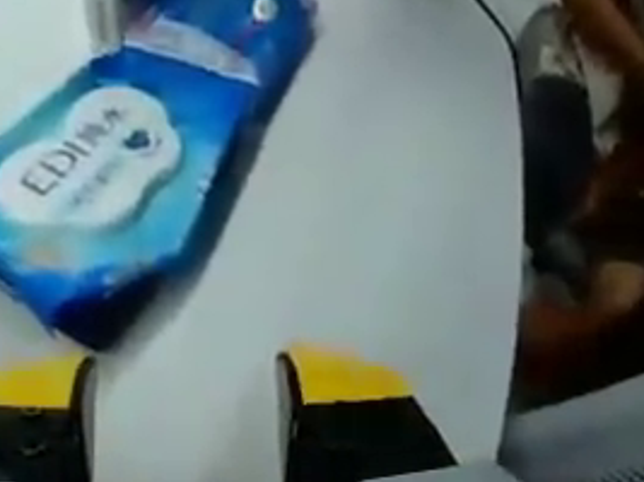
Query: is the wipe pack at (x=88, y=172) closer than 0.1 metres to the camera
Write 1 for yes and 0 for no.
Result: 0
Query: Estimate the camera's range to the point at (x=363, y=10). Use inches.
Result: It's roughly 16.6 inches from the lens.
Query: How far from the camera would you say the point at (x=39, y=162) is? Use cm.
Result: Its depth is about 22.3 centimetres.
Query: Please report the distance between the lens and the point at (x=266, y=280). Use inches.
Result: The camera is 10.3 inches from the point at (x=266, y=280).
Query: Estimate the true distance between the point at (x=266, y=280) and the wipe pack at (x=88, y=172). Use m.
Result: Somewhere around 0.106 metres.
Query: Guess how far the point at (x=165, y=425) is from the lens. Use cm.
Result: It's roughly 21.0 centimetres from the lens.
